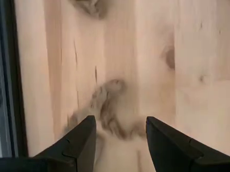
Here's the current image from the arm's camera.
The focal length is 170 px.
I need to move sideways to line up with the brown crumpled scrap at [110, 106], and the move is 9mm left.
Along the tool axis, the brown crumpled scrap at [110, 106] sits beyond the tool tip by 116mm.
